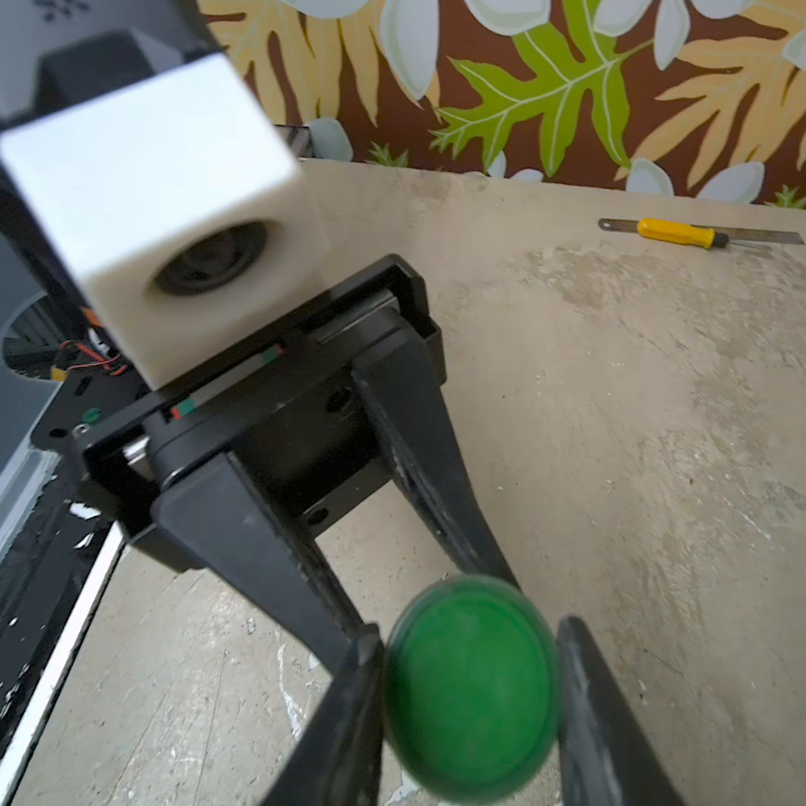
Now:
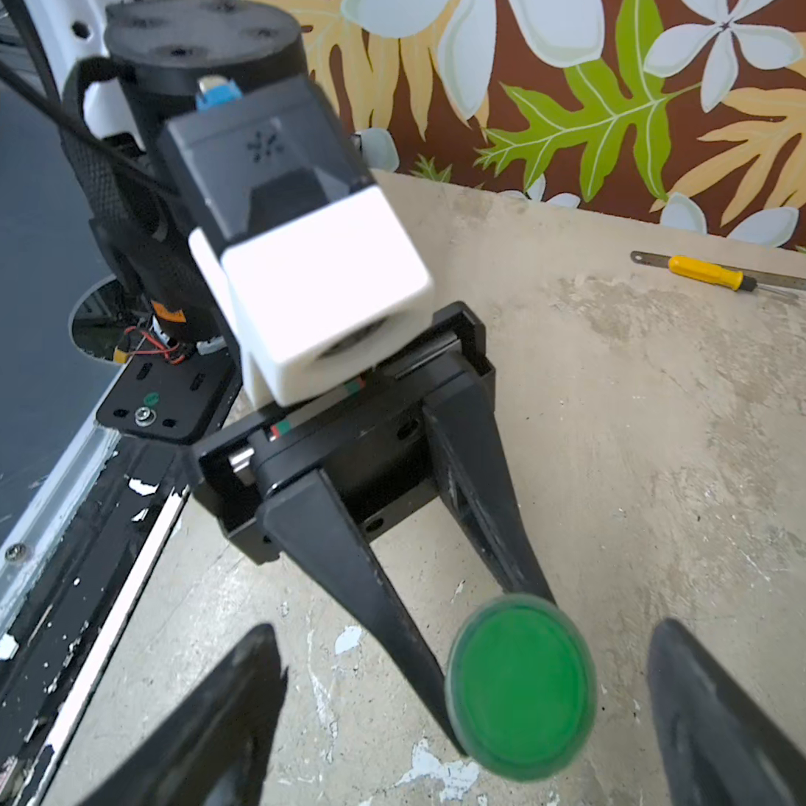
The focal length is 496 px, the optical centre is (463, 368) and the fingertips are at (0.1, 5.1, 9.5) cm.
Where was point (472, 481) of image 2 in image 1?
[411, 451]
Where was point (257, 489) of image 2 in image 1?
[157, 483]
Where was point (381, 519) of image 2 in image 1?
[325, 509]
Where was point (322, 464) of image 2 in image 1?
[232, 445]
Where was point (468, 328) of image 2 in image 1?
[404, 283]
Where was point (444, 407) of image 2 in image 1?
[375, 369]
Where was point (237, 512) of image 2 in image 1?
[140, 514]
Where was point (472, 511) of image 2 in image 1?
[417, 487]
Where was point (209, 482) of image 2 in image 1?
[96, 479]
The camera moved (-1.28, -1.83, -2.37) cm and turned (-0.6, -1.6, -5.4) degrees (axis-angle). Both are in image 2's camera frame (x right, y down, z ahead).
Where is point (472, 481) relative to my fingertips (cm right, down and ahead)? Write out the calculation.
Match in image 1: (411, 451)
Lens distortion: small
Without the rotation = (411, 451) rotated by (0.6, 1.6, 5.4) degrees = (418, 441)
Disparity in x = 418 - 472 = -54 px
Pixels from centre = 418 - 463 = -45 px
Depth = (focal length * move right - pixels from centre * move ahead) / disparity = (496 * (-1.28) - (-45) * (-2.37)) / (-54) = (-634.88 - 106.65) / (-54) = -741.53 / (-54) = 13.7 cm
Right of the camera ~ 0.3 cm
Down from the camera ~ 2.9 cm
From the fingertips = (right, down, depth) - fingertips = (0.3, 2.9, 13.7) - (0.1, 5.1, 9.5) = (0.2, -2.2, 4.2) cm
Would the fingertips close on that exact spot? no
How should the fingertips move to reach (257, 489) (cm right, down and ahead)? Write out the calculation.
Match in image 1: (157, 483)
Lens distortion: small
Without the rotation = (157, 483) rotated by (0.6, 1.6, 5.4) degrees = (167, 448)
Disparity in x = 167 - 257 = -90 px
Pixels from centre = 167 - 463 = -296 px
Depth = (focal length * move right - pixels from centre * move ahead) / disparity = (496 * (-1.28) - (-296) * (-2.37)) / (-90) = (-634.88 - 701.52) / (-90) = -1336.4 / (-90) = 14.8 cm
Right of the camera ~ -6.2 cm
Down from the camera ~ 3.4 cm
From the fingertips = (right, down, depth) - fingertips = (-6.2, 3.4, 14.8) - (0.1, 5.1, 9.5) = (-6.3, -1.7, 5.3) cm
Would the fingertips close on that exact spot? no
